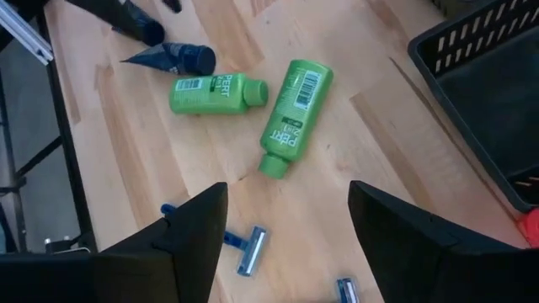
To crop the razor located at [248, 247] out of the photo while keeping the bottles located at [290, 114], which edge should you trim from: top or bottom?
Answer: Bottom.
With y measured upward from the image's bottom edge, which of the razor located at [248, 247] or the bottles located at [290, 114] comes first when sorting by y ascending?
Answer: The razor.
